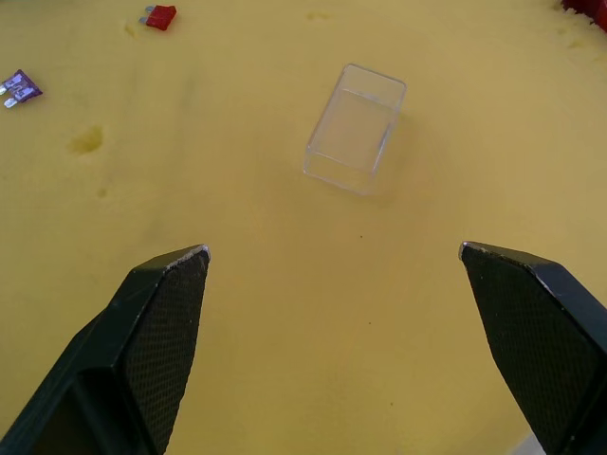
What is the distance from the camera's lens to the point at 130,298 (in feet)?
0.22

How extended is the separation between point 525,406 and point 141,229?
0.16m

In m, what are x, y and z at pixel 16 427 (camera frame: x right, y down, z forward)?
(-0.040, 0.028, 0.052)

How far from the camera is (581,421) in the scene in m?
0.06

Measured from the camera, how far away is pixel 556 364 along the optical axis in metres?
0.07

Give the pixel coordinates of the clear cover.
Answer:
(357,128)

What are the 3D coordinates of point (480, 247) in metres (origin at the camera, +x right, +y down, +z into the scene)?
(0.046, 0.006, 0.096)

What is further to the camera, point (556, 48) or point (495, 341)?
point (556, 48)

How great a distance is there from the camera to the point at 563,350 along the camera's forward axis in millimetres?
64

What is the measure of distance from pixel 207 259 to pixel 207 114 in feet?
0.39

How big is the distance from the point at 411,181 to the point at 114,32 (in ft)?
0.64

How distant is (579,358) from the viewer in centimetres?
6.0

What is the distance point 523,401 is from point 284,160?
145 mm

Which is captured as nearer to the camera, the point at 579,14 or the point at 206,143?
the point at 206,143

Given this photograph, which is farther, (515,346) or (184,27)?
(184,27)

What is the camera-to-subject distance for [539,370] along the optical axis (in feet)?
0.23

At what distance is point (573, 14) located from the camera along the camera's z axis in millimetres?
268

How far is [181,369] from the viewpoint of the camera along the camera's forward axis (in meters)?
0.08
